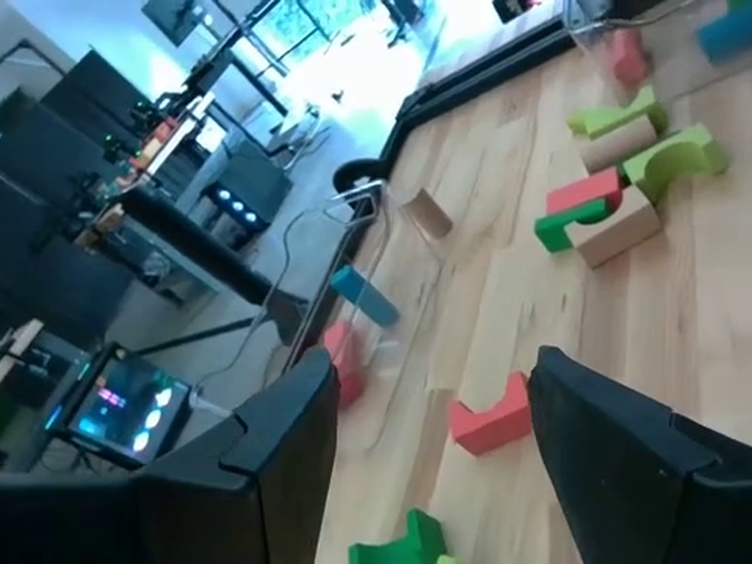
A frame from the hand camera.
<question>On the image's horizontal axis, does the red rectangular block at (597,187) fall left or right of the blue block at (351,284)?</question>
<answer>right</answer>
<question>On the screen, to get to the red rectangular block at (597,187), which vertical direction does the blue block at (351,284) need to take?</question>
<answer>up</answer>
